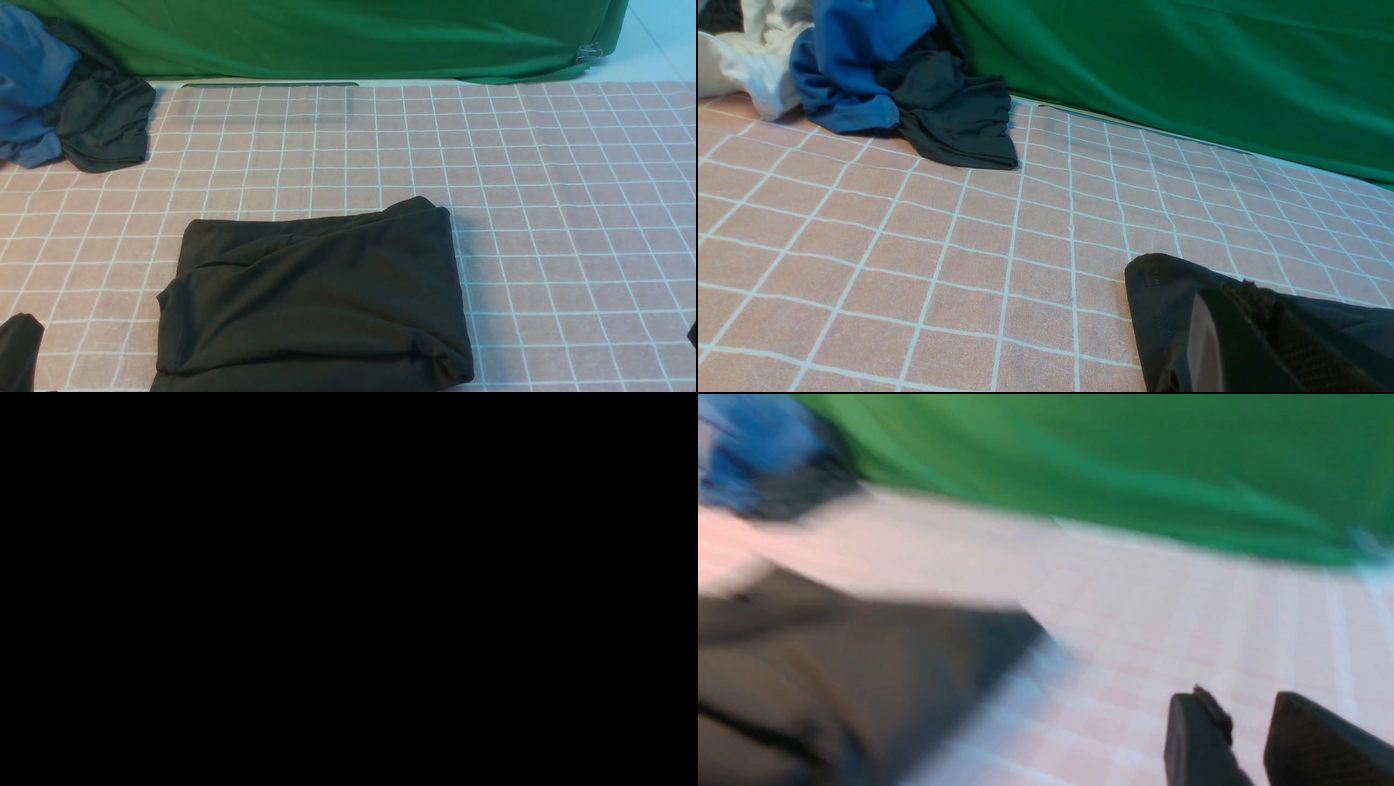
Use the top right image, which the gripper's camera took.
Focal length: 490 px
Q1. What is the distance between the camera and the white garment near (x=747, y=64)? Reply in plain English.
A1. I'd estimate 408 mm.

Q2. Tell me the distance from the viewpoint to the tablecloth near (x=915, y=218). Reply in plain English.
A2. Depth: 370 mm.

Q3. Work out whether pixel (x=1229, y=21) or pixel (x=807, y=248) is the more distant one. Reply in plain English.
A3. The farther one is pixel (x=1229, y=21).

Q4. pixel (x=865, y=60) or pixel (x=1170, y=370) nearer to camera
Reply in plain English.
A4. Pretty sure it's pixel (x=1170, y=370).

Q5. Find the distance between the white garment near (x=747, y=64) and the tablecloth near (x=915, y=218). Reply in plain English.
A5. I'd say 198 mm.

